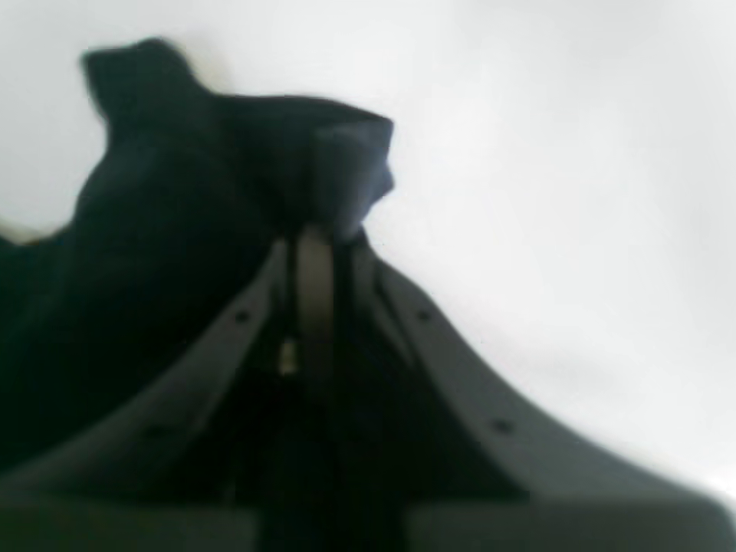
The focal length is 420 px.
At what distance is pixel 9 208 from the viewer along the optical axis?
151 mm

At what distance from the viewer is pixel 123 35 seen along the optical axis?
0.456 feet

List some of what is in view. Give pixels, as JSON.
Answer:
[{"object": "T-shirt", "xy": [172, 231]}]

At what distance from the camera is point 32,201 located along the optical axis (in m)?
0.150

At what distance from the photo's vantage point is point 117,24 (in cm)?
13.9

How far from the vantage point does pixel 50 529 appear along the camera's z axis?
0.034m
